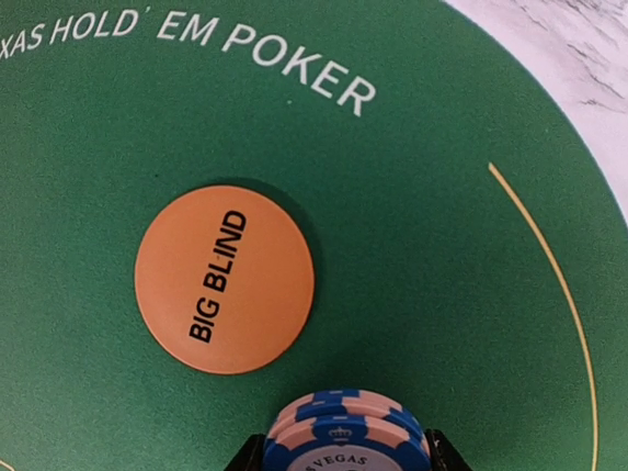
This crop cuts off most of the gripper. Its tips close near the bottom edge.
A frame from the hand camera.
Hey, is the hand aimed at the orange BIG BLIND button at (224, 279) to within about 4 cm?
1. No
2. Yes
1
